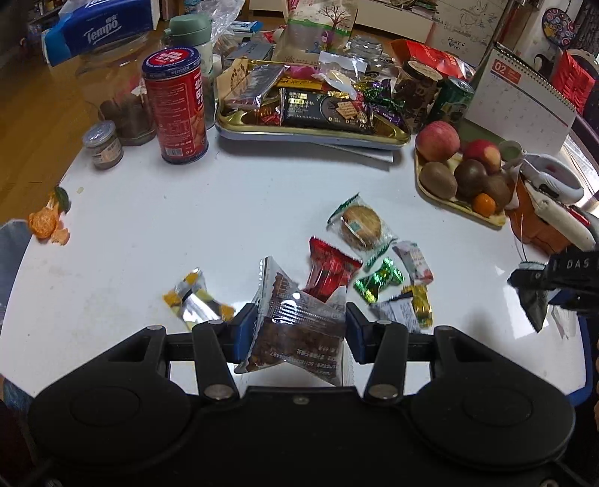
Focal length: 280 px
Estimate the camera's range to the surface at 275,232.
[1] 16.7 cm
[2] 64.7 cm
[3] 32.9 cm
3
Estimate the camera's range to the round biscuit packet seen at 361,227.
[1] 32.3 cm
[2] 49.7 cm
1
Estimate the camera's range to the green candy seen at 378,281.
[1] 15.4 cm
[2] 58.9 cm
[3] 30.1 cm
3
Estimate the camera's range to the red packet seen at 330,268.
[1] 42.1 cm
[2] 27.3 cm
2
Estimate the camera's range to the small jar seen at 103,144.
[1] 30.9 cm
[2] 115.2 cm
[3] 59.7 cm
1
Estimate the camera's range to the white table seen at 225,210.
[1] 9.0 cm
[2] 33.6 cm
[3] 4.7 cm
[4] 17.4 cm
2
